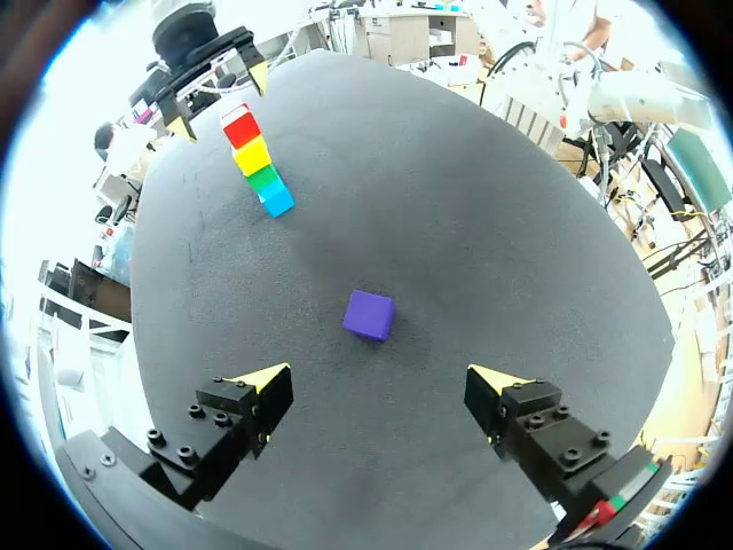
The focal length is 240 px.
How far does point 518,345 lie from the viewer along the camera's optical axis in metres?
0.177

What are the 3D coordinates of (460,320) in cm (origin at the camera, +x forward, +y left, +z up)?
(19.2, -7.0, -3.3)

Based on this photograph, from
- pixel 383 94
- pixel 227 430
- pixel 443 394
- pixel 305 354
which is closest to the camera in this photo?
pixel 227 430

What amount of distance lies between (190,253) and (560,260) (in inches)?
17.71

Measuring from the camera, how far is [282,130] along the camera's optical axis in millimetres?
325

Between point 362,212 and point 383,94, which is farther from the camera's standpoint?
point 383,94

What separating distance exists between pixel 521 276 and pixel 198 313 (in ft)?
1.138

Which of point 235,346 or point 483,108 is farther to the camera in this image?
point 483,108

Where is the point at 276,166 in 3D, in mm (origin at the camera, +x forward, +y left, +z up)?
(288, 141, 159)

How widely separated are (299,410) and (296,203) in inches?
8.56

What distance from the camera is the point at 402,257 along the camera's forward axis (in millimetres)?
218

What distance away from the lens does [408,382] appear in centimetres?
18.0

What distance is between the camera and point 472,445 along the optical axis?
153 millimetres

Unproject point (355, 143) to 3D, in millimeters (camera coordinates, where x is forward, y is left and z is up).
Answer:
(283, 29, 182)

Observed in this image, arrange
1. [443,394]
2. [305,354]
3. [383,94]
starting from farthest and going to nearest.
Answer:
[383,94] → [305,354] → [443,394]

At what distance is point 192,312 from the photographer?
224 millimetres

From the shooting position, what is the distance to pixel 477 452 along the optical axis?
0.150 m

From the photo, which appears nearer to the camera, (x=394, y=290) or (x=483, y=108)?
(x=394, y=290)

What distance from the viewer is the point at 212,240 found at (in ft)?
0.846

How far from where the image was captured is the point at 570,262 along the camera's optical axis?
195 mm

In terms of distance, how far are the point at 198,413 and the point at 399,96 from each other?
0.457 meters

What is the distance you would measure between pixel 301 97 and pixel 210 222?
314 millimetres

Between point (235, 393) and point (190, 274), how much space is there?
27.1cm
